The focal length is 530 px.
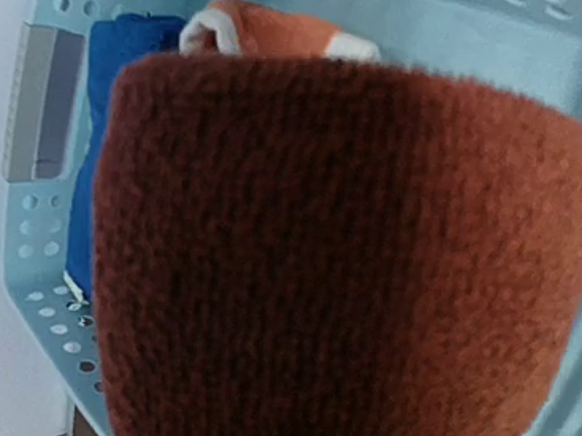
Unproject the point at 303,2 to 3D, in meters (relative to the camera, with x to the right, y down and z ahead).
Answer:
(0.006, -0.092, 0.216)

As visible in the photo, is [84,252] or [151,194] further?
[84,252]

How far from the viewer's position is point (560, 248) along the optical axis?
52 mm

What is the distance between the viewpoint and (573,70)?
15.1 centimetres

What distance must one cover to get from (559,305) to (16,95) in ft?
0.83

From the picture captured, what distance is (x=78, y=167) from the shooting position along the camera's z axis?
0.860 ft

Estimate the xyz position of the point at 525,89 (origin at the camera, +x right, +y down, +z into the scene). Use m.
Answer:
(0.078, -0.042, 0.162)

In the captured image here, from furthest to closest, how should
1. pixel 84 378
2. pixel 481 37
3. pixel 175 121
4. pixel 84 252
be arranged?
pixel 84 252
pixel 84 378
pixel 481 37
pixel 175 121

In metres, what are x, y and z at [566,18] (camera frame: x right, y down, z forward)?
(0.080, -0.056, 0.132)

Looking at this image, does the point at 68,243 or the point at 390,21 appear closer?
the point at 390,21

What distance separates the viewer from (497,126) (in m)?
0.05

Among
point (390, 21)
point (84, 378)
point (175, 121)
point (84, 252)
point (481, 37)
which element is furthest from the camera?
point (84, 252)

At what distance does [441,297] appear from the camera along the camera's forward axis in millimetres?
51

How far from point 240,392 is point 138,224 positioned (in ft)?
0.07

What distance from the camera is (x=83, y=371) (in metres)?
0.23

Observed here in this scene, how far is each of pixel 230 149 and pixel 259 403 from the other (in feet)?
0.09

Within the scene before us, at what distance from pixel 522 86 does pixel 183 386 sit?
15.3 centimetres

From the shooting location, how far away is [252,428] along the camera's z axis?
5.4 cm

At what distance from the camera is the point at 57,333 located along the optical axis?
249 mm

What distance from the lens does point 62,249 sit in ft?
0.91

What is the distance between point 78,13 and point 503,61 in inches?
7.60
